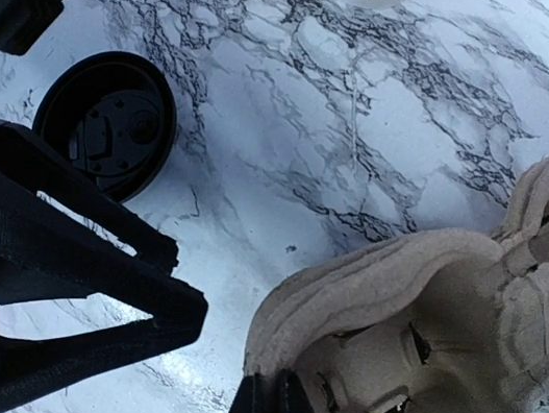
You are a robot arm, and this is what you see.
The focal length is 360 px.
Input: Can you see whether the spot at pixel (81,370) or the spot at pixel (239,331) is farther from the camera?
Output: The spot at pixel (239,331).
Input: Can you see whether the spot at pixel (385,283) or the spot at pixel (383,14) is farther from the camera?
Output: The spot at pixel (383,14).
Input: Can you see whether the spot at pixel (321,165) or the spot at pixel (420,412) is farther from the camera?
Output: The spot at pixel (321,165).
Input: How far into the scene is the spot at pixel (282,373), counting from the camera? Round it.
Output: 9 centimeters.
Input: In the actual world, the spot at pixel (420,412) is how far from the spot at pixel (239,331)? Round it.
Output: 10 centimeters.
